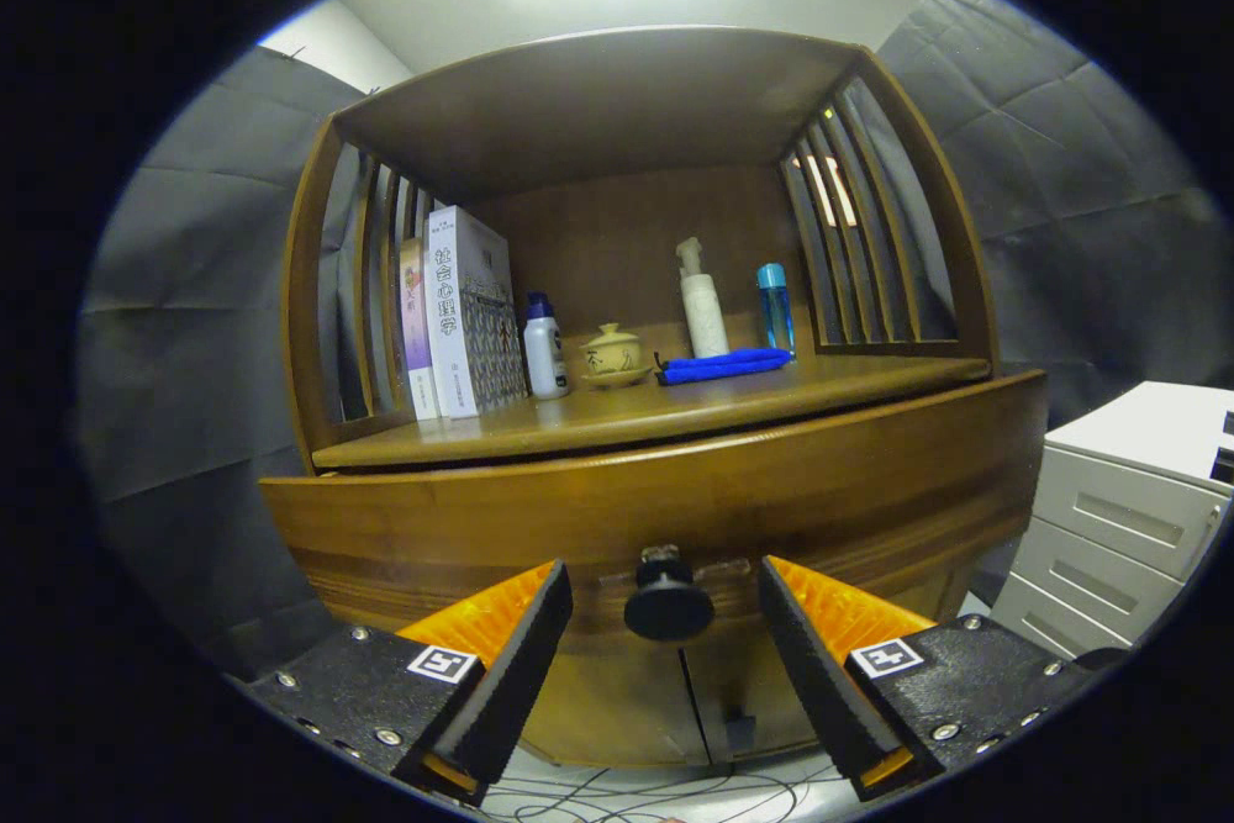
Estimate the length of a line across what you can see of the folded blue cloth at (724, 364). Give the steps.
Real size ≈ 13.5 cm
Edges: (662, 373), (792, 356)
Size in the image = √((792 − 662)² + (373 − 356)²) = 131 px
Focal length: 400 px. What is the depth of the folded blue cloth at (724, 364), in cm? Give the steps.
Depth = focal length × real size ÷ size in the image = 400 × 13.5 ÷ 131 = 41.2 cm
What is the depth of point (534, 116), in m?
0.319
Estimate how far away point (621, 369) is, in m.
0.440
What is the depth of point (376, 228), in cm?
31.9
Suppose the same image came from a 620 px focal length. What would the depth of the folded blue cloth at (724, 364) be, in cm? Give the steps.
Depth = focal length × real size ÷ size in the image = 620 × 13.5 ÷ 131 = 63.9 cm
